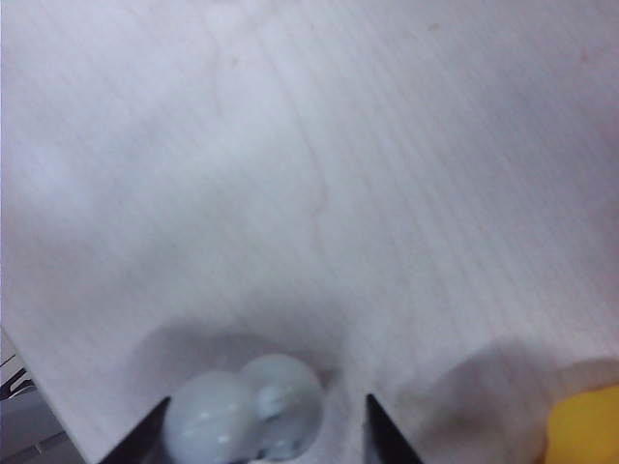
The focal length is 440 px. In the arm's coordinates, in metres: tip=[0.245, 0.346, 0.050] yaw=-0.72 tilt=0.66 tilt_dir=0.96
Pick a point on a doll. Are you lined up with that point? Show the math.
Doll: pixel (247, 417)
Spot straight below the gripper: (273, 401)
Gap right in the image ≈ -0.004 m
Gap up in the image ≈ 0.000 m
Image right, in the arm's axes = (cos(yaw), sin(yaw)) = (cos(-0.72), sin(-0.72)) = (0.752, -0.659)
Image up, in the arm's axes = (-sin(yaw), cos(yaw)) = (0.659, 0.752)
Move = gap right · image right + gap up · image up = -0.004 · (0.752, -0.659) + 0.000 · (0.659, 0.752) = (-0.003, 0.003) m
Goal = tip + move = (0.245, 0.346) + (-0.003, 0.003) = (0.242, 0.349) m
Distance to move = √((-0.003)² + 0.003²) = 0.004 m
Lined up (within 0.02 m)? 0.004 < 0.02, so yes
